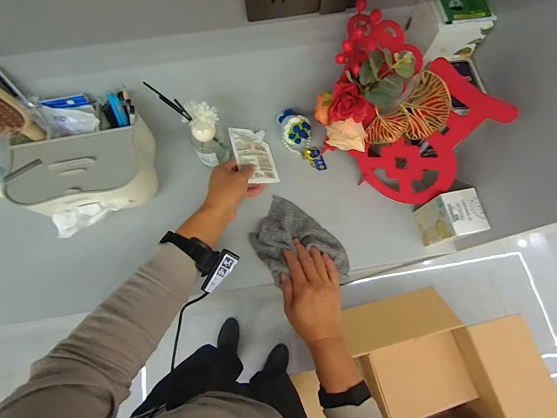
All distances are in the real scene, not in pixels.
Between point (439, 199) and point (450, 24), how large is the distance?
9.32 inches

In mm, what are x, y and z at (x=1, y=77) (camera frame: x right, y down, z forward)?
(-379, -181, 391)

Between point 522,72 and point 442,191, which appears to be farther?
point 442,191

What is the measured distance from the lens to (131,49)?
399 millimetres

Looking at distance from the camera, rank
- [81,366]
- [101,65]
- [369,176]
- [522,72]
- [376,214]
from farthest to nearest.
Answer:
[376,214] > [369,176] > [101,65] > [522,72] > [81,366]

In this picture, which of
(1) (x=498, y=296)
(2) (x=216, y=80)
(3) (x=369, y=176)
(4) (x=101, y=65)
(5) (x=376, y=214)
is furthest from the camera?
(1) (x=498, y=296)

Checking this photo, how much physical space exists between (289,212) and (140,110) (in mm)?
323

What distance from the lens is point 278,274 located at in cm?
49.7

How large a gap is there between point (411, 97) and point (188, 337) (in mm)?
1395

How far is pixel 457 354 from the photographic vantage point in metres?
1.128

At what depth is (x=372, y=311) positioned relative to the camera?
1266mm

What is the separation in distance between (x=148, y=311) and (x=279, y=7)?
1.398ft

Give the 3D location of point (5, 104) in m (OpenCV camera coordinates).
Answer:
(-0.382, -0.146, 0.400)

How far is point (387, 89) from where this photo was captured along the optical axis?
0.395 m

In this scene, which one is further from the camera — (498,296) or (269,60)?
(498,296)

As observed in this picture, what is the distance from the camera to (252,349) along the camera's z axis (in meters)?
1.353

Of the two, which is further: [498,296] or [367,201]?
[498,296]

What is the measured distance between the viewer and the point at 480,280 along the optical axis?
1.475 meters

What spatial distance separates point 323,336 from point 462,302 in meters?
1.453

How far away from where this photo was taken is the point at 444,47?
392 mm

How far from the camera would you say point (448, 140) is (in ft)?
1.335

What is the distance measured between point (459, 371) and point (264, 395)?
0.795 m

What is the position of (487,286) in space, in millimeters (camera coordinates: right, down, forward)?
(1060, 395, 1450)
